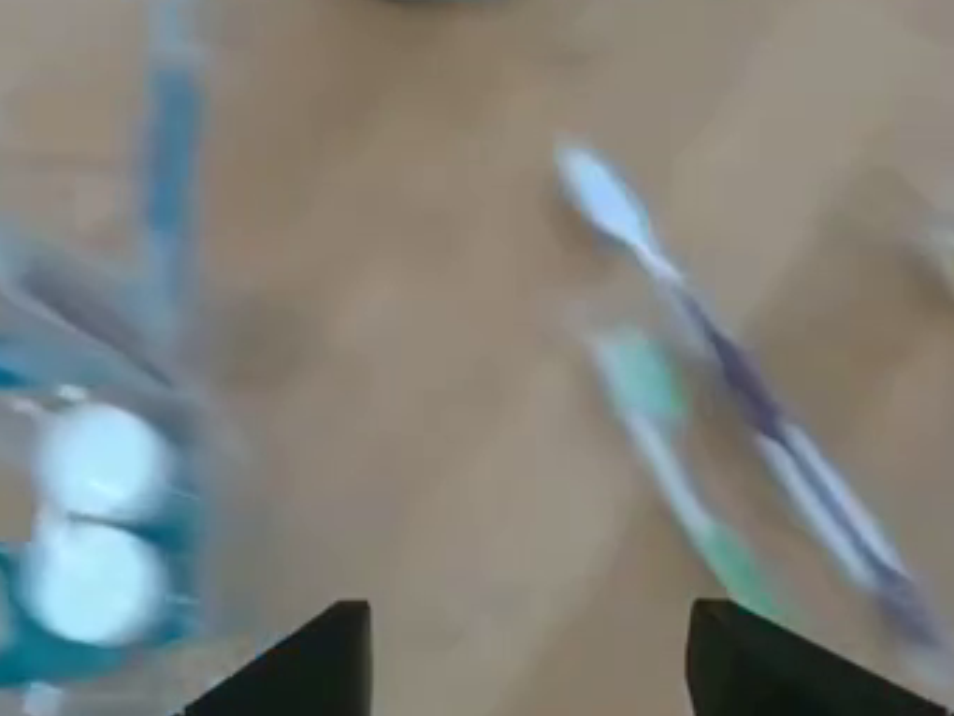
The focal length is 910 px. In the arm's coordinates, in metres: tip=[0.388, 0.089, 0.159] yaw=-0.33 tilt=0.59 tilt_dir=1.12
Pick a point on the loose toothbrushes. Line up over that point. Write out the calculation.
Loose toothbrushes: pixel (730, 380)
Spot straight below the gripper: (435, 664)
Error right in the picture ~ 0.089 m
Error up in the picture ~ 0.083 m
Picture right, in the arm's axes = (cos(yaw), sin(yaw)) = (cos(-0.33), sin(-0.33)) = (0.946, -0.324)
Picture up, in the arm's axes = (-sin(yaw), cos(yaw)) = (0.324, 0.946)
Move = error right * picture right + error up * picture up = 0.089 * (0.946, -0.324) + 0.083 * (0.324, 0.946) = (0.111, 0.050) m
Goal = tip + move = (0.388, 0.089) + (0.111, 0.050) = (0.499, 0.139) m
Distance to move = sqrt(0.111**2 + 0.050**2) = 0.122 m
Lined up before moving (within 0.02 m)? 0.122 >= 0.02, so no
